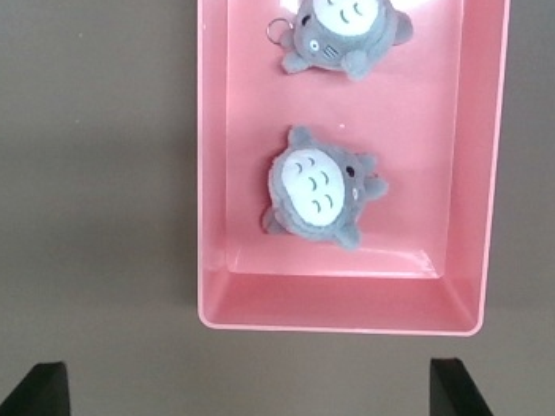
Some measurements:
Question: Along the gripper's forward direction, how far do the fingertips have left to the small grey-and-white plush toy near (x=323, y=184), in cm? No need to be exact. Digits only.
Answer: 37

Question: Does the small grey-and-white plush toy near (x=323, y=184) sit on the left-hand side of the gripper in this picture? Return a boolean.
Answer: False

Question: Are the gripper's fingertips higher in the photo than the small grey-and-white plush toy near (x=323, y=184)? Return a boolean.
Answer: False

